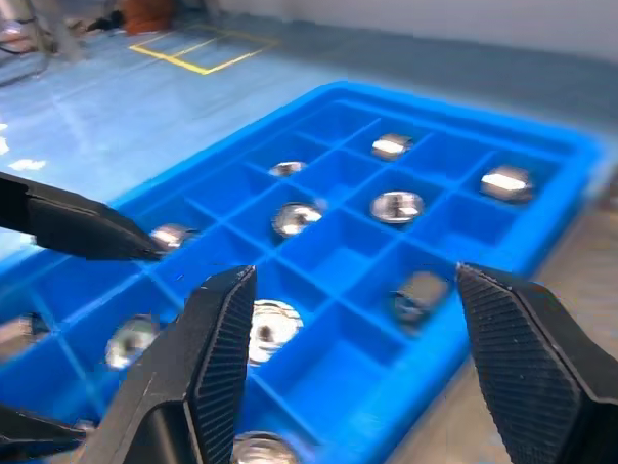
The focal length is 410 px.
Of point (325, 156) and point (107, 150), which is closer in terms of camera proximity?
point (325, 156)

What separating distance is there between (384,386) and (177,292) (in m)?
0.152

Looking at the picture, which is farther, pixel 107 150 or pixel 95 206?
pixel 107 150

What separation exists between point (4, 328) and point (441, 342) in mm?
237

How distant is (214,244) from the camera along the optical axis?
0.271m

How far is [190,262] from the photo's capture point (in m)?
0.261

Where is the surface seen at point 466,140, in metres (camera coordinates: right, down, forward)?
(0.121, -0.071, 0.310)

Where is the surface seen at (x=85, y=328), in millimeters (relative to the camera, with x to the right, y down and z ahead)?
(-126, 54, 224)

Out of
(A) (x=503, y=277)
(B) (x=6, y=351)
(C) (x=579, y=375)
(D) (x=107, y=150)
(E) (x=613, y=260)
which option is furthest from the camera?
(D) (x=107, y=150)

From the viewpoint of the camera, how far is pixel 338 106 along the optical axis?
1.243ft

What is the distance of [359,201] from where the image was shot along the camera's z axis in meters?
0.290

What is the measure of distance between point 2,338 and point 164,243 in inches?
4.00

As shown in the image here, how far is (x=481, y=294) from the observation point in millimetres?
91

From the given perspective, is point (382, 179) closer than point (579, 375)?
No

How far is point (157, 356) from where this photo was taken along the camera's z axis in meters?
0.067

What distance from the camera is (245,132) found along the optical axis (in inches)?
13.06

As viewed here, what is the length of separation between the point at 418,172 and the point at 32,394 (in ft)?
0.958

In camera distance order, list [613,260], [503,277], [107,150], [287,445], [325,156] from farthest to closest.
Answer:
[107,150] → [325,156] → [613,260] → [287,445] → [503,277]

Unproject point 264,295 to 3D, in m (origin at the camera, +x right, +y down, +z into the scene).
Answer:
(-0.028, 0.040, 0.253)

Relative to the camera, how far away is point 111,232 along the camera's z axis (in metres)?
0.186

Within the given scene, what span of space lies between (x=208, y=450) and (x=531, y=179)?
0.955 ft

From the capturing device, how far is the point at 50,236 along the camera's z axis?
18.3 centimetres

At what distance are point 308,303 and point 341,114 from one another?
20.9cm
